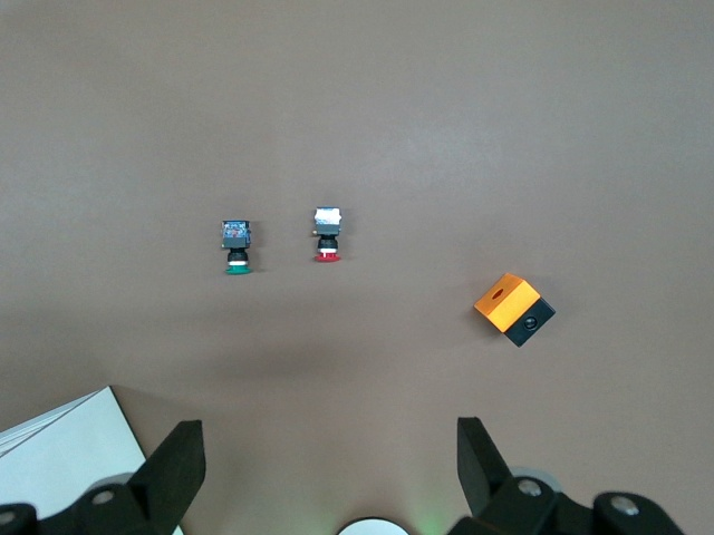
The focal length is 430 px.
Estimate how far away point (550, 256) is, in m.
0.650
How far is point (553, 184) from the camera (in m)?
0.636
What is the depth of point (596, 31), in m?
0.608
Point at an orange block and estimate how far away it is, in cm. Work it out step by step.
Position in the image: (511, 295)
Endpoints: (489, 319), (527, 282)
Span in the image = √((527 - 489)² + (319 - 282)²) = 53 px
Physical span ≈ 7.1 cm
Distance = focal length × physical span / span in the image = 430 × 7.1 / 53 = 57.6 cm
